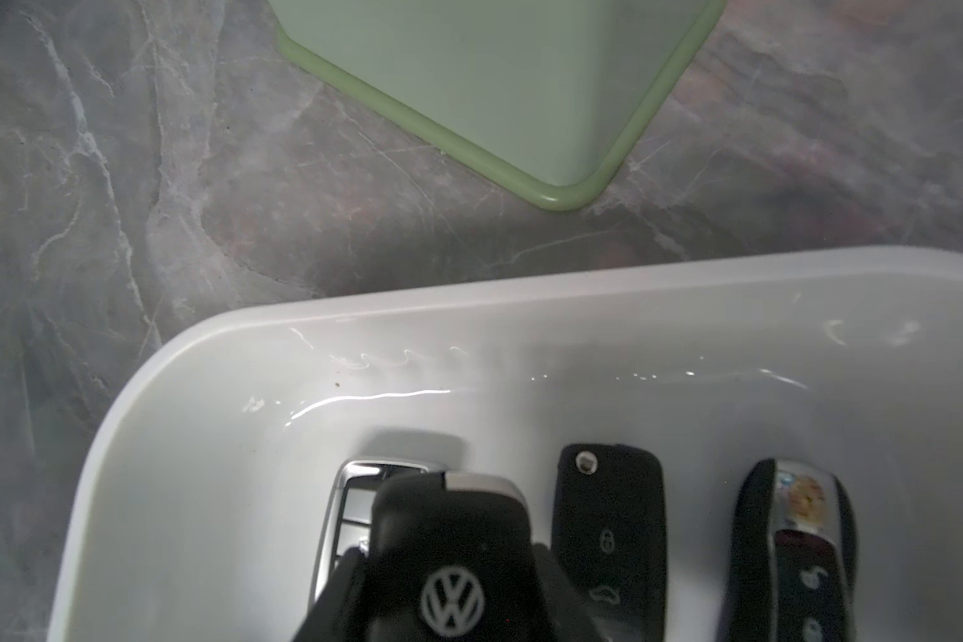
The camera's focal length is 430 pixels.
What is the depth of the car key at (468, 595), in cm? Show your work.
Actual size ≈ 3.0 cm
Edges: (365, 595), (538, 595)
Size in pixels = 538 − 365 = 173 px
Depth = focal length × actual size ÷ size in pixels = 430 × 3.0 ÷ 173 = 7.5 cm
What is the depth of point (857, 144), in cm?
16.0
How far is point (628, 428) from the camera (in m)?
0.15
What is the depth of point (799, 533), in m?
0.12
